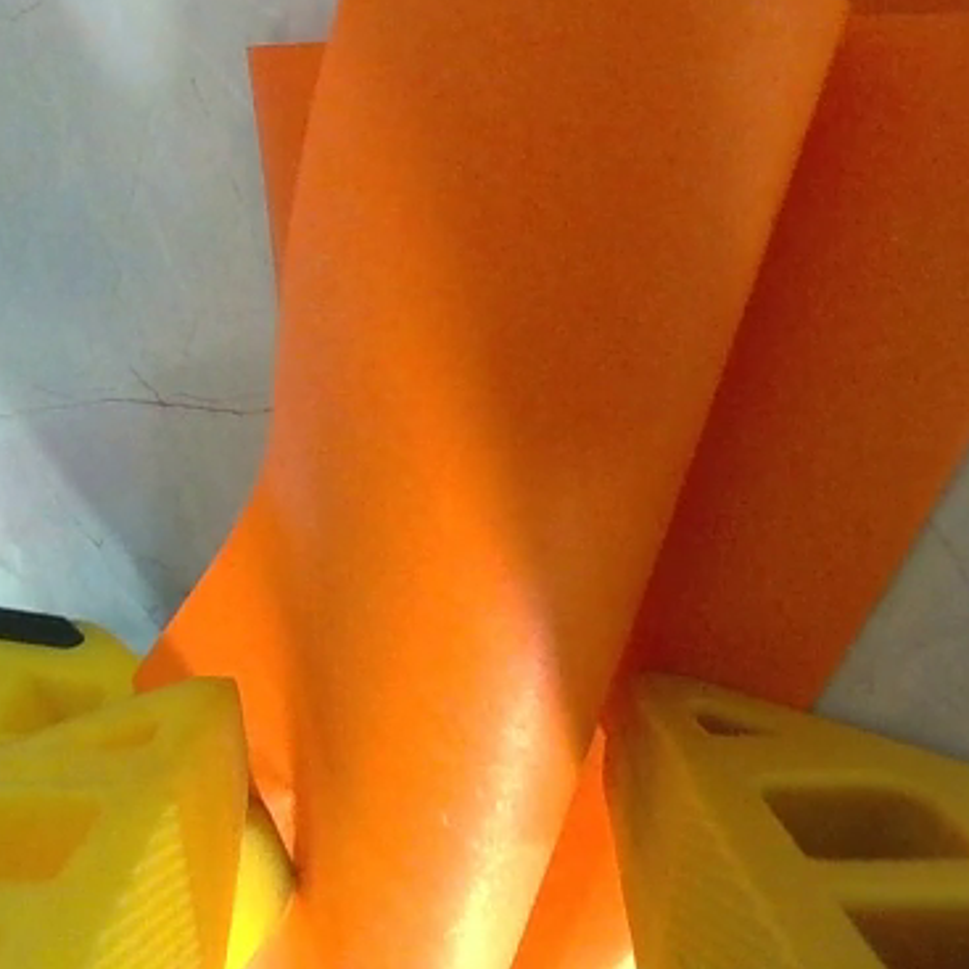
### How far is the paper at x=566, y=99 from the tool's pointing line, up or down, in the wrist camera image, in cm? Digits only. Use signs: + is down.
-5.7

### How far must the arm move sideways so the gripper is aligned with the paper at x=566, y=99, in cm? Digits only. Positive means right.
0.8

